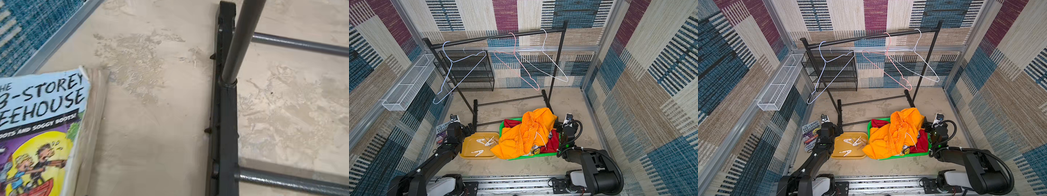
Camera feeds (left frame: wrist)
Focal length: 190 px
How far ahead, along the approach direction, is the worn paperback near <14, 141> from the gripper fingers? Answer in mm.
Approximately 59 millimetres

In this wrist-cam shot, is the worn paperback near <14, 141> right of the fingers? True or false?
False

